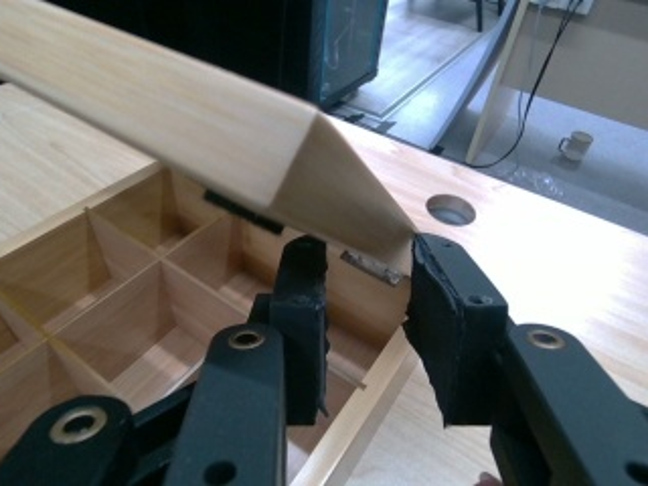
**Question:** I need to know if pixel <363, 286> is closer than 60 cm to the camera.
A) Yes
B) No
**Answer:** A

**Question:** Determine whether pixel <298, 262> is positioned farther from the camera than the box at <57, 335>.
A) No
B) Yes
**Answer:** A

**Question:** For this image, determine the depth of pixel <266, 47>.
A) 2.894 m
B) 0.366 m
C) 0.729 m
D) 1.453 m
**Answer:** D

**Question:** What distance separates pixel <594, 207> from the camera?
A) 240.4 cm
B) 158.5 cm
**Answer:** B

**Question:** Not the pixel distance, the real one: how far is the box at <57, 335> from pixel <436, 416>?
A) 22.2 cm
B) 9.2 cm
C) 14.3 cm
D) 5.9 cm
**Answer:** A

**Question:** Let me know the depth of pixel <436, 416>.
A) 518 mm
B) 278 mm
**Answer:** B

